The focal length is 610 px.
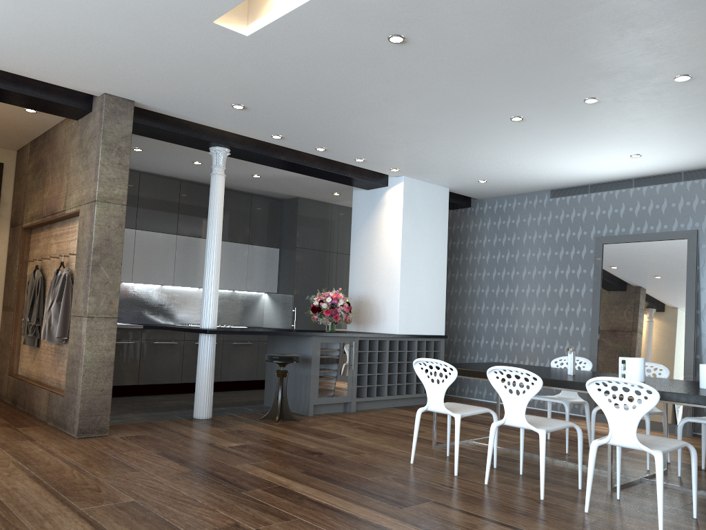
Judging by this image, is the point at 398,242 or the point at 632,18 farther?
the point at 398,242

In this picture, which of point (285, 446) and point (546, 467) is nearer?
point (546, 467)

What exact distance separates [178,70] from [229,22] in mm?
935

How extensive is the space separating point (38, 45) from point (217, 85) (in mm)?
1335

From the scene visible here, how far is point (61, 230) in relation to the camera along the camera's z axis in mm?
6297

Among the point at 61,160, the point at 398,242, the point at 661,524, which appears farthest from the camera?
the point at 398,242

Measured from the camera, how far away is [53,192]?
627cm

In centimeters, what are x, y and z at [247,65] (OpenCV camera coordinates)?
(-81, -152, 467)

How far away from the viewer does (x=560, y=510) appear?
147 inches

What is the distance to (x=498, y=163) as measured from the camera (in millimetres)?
7166

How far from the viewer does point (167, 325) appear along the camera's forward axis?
27.8 feet

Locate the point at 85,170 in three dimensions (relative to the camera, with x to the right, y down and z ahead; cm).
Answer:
(-244, -87, 559)

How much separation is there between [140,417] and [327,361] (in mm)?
2087

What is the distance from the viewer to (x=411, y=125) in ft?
19.5

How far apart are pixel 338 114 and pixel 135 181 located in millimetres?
3849

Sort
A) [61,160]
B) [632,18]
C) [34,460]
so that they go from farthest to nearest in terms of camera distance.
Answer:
[61,160], [34,460], [632,18]

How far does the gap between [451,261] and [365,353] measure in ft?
8.98

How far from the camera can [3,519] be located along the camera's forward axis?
10.3ft

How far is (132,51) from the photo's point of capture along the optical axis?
4511 millimetres

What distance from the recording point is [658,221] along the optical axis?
7309 millimetres

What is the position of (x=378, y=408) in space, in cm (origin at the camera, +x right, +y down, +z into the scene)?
(32, 180, 767)

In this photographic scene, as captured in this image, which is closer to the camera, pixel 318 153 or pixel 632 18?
pixel 632 18

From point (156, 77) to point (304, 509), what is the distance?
3546 millimetres
